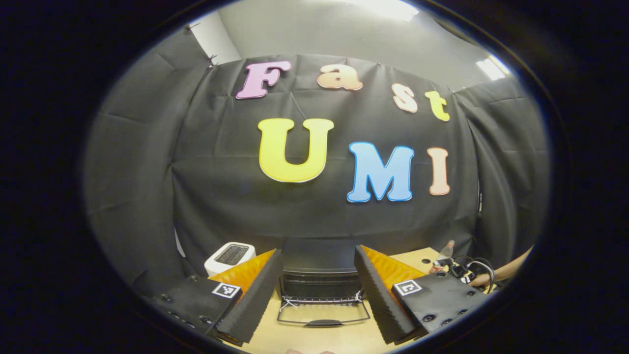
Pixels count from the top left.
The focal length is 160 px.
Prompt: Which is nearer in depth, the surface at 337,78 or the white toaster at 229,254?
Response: The white toaster at 229,254 is closest.

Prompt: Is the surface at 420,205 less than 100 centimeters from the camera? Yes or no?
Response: yes

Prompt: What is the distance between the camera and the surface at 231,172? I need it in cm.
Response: 66.5 centimeters or so.

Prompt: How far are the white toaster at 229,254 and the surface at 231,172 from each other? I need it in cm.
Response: Somewhere around 41.7 centimeters.

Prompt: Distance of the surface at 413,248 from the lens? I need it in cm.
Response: 72.6 centimeters or so.

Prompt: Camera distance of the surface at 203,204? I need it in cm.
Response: Somewhere near 66.2 centimeters.

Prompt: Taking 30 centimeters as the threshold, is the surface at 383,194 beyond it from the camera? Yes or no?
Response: yes

